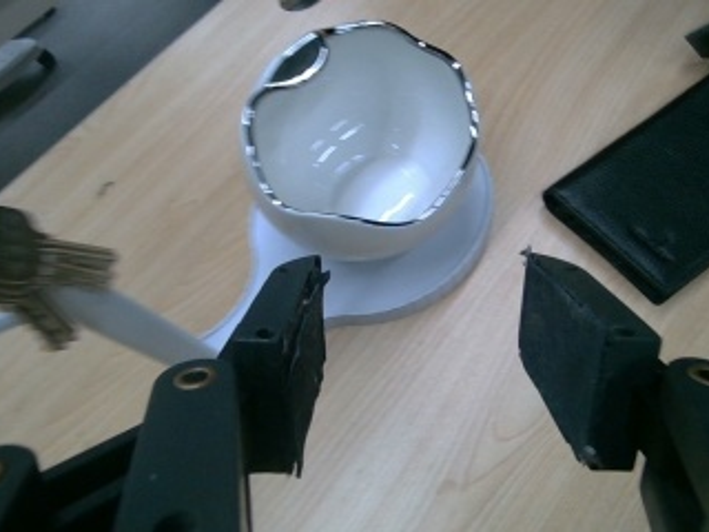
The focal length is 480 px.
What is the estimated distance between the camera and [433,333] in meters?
0.286

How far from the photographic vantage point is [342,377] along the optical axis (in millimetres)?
287

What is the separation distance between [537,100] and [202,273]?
0.276m

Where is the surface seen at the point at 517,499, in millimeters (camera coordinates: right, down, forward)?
(81, 116, 234)

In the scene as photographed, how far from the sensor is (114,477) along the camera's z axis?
6.6cm

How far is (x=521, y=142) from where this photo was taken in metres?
0.335

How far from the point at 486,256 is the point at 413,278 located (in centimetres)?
5.0

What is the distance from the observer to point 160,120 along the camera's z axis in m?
0.444

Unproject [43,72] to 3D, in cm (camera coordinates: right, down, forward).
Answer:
(-101.5, -63.4, 160.3)

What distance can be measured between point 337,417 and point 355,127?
0.186m

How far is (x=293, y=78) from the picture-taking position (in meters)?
0.247

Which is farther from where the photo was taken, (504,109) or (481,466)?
(504,109)

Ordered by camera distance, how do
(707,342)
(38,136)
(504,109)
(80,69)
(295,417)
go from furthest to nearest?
(80,69) > (38,136) > (504,109) > (707,342) > (295,417)

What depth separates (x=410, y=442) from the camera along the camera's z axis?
10.24 inches

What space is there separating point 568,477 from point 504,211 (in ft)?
0.532

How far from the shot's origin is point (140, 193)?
1.330ft

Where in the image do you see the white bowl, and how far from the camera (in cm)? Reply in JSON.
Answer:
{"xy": [364, 149], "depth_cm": 33.5}

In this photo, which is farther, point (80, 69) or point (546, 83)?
point (80, 69)
